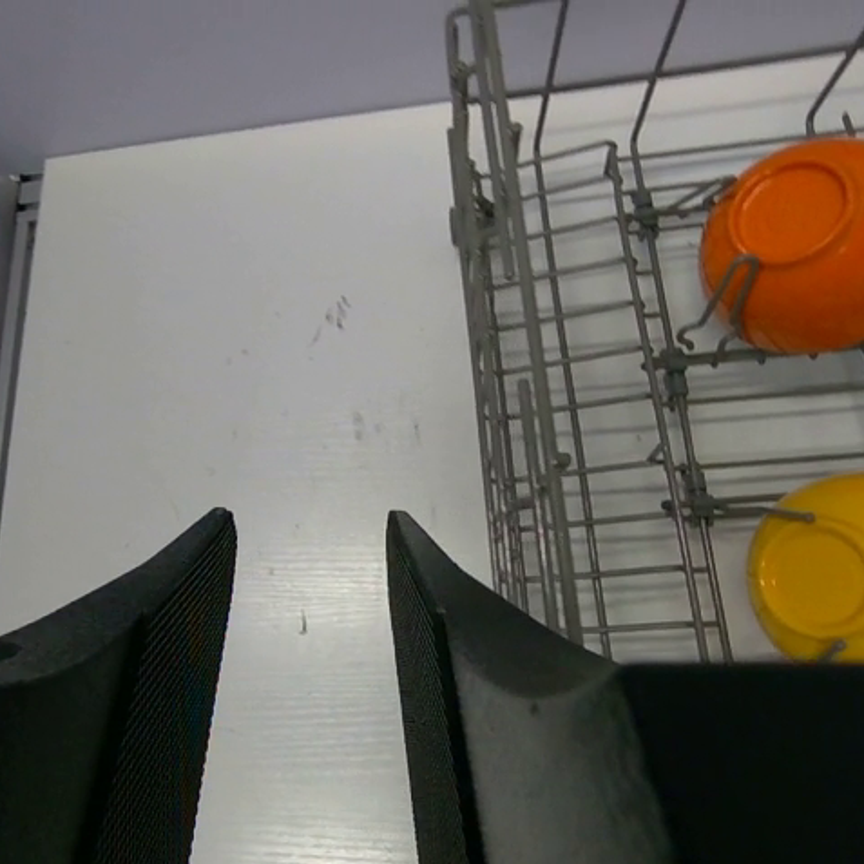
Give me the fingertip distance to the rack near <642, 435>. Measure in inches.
about 13.7 in
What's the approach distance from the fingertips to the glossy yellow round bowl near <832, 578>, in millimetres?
about 69 mm
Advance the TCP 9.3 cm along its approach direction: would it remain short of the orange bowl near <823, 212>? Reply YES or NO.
YES
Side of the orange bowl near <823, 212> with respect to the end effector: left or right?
right
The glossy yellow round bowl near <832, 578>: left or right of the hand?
right
